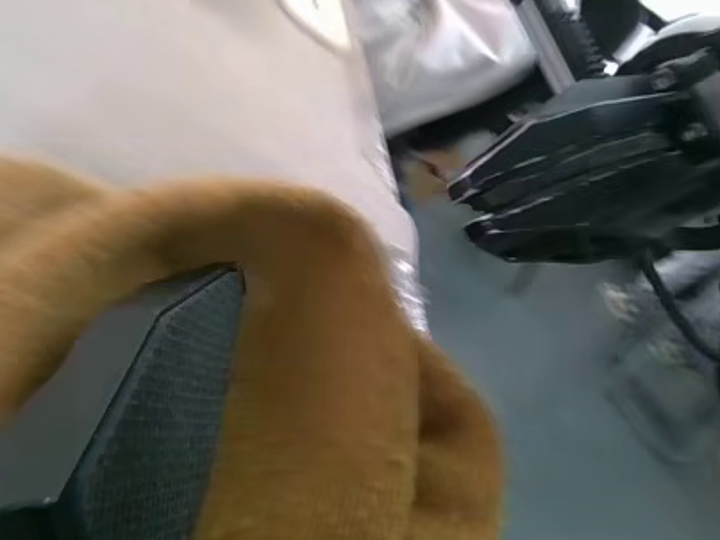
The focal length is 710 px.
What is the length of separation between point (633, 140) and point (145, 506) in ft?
0.381

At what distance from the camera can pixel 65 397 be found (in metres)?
0.067

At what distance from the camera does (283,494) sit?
4.32 inches

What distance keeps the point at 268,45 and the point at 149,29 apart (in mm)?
81

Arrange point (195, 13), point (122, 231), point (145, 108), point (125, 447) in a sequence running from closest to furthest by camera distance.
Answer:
point (125, 447), point (122, 231), point (145, 108), point (195, 13)

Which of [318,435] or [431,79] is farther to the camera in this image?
[431,79]

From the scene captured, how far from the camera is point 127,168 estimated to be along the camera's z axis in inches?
7.81

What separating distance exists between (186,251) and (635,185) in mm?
91

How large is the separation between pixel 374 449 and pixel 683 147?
9.0 centimetres

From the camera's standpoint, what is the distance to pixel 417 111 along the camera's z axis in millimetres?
809

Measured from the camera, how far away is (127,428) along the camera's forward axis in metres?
0.066

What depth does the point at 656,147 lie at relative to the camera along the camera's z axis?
142 millimetres

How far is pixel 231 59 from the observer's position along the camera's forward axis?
0.958ft

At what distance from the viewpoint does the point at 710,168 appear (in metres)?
0.142

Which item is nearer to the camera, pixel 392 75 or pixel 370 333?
pixel 370 333

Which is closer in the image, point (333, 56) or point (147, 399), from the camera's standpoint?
point (147, 399)

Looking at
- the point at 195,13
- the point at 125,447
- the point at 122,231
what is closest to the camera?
the point at 125,447

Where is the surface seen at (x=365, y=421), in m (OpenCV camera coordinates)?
(0.001, 0.024, 0.114)

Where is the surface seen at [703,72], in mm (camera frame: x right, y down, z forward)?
(73, -42, 141)

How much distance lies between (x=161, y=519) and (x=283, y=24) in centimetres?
32.4

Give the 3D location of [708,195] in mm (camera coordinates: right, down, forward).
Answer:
(75, -16, 145)

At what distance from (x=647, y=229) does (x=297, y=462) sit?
0.287ft

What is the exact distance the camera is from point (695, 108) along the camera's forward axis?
0.141 metres
